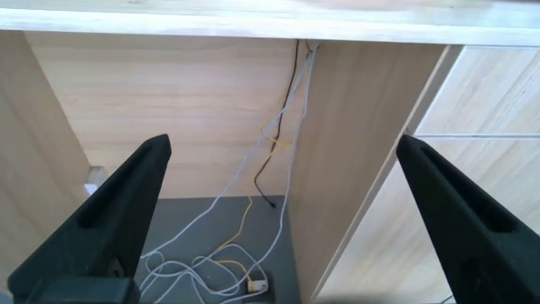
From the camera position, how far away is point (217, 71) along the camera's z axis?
2.670 feet

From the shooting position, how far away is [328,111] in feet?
2.32

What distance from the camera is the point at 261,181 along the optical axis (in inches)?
45.39

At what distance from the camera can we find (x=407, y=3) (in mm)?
329

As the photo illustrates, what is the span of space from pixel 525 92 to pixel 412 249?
40.2 centimetres

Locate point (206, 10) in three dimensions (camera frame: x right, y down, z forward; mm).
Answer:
(-61, -136, 290)

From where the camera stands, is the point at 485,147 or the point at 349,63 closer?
the point at 485,147

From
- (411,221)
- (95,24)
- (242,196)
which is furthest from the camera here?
(242,196)

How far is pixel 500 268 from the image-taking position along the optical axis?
3.02 inches

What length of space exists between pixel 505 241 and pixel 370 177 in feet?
1.49

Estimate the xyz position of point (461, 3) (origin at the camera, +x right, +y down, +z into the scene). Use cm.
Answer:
(21.2, -16.5, 34.0)

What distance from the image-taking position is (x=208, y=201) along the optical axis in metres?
1.18

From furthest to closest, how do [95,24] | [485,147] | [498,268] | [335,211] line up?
[335,211] > [485,147] > [95,24] > [498,268]

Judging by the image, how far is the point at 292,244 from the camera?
1101mm

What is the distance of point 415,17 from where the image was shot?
31.7 centimetres

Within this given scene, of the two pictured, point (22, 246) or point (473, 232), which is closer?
point (473, 232)

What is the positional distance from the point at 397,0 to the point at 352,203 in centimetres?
37.2

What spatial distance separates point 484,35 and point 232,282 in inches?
37.56

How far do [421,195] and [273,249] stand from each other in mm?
1028

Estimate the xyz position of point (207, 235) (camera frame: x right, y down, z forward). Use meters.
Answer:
(-0.230, 0.309, 1.092)

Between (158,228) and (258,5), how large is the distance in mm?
989

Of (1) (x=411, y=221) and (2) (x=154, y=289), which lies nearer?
(1) (x=411, y=221)

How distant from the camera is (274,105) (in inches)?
35.80
